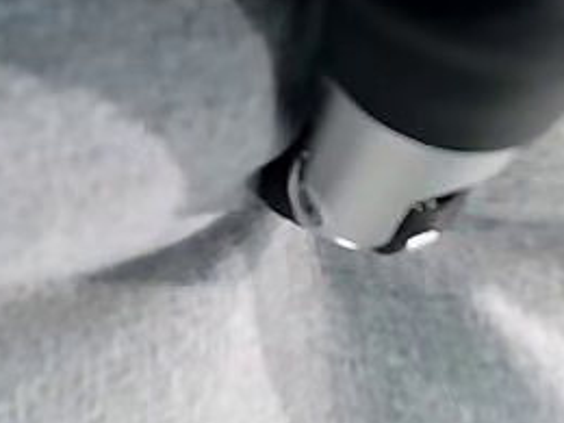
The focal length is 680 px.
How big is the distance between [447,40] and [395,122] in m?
0.017

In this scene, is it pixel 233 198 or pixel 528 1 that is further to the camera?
pixel 233 198

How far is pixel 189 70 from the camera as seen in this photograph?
0.081 metres

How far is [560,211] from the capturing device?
0.111 metres

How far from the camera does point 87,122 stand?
0.076 metres

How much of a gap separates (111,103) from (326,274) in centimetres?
5.2

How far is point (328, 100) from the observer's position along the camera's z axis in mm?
87

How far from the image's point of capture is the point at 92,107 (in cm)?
7.6

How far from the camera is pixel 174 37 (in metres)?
0.079

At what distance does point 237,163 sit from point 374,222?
0.021m

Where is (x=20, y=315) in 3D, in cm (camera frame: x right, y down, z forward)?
(-3.4, 1.4, 8.5)

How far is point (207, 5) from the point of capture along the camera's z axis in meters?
0.080

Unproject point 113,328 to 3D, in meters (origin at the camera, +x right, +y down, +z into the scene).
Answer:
(-0.022, 0.016, 0.089)

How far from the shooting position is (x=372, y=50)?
7.3 centimetres

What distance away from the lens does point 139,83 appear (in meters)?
0.078

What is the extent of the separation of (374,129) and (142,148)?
0.028 meters

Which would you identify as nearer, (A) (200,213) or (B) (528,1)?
(B) (528,1)

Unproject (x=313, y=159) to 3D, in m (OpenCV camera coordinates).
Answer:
(0.004, -0.007, 0.096)

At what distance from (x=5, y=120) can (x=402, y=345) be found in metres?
0.073
